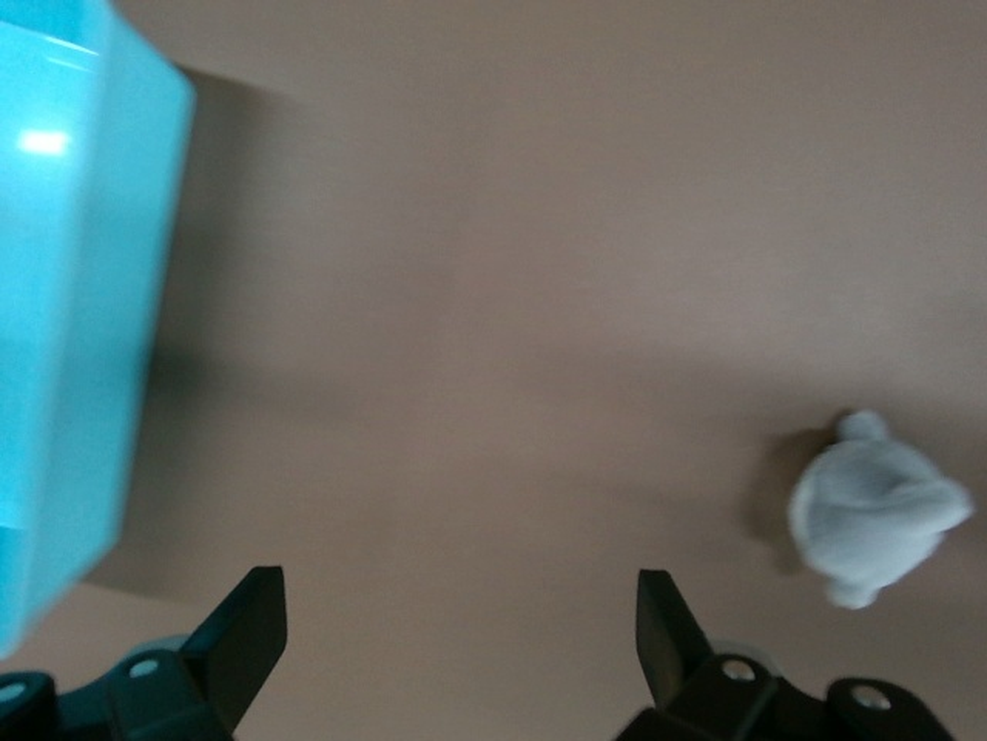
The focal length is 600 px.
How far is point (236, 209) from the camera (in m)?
0.354
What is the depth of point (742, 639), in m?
0.424
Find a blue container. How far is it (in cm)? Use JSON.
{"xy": [94, 107], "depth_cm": 25.3}
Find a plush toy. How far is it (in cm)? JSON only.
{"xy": [872, 510], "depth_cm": 36.7}
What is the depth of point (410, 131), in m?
0.351
